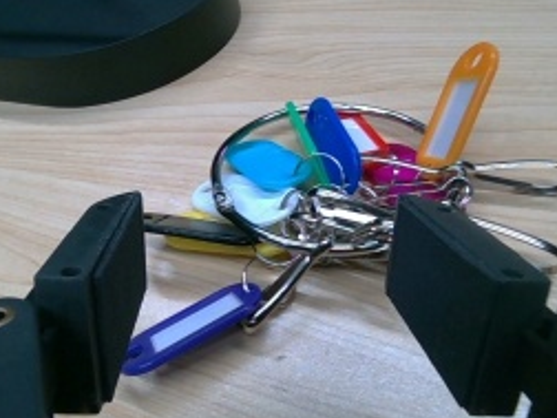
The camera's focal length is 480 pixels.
which one is more distant the spot at (195,111) or the spot at (323,102)
[A] the spot at (195,111) [B] the spot at (323,102)

[A]

distance camera the spot at (337,321)
[A] 0.147 metres [B] 0.048 metres [C] 0.084 metres

[A]

Let me know the depth of the spot at (186,284).
[A] 0.162 metres [B] 0.473 metres [C] 0.095 metres [D] 0.277 metres

[A]

Please tell me the depth of the spot at (47,193) as seen from the camera.
[A] 0.428 metres [B] 0.094 metres [C] 0.201 metres [D] 0.044 metres

[C]

